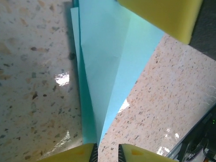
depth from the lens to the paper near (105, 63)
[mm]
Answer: 92
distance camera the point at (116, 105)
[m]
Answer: 0.113
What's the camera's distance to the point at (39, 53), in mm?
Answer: 65
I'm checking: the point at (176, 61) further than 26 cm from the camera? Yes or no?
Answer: no
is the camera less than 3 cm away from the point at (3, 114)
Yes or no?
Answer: no
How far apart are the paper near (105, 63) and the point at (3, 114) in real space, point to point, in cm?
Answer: 5.3
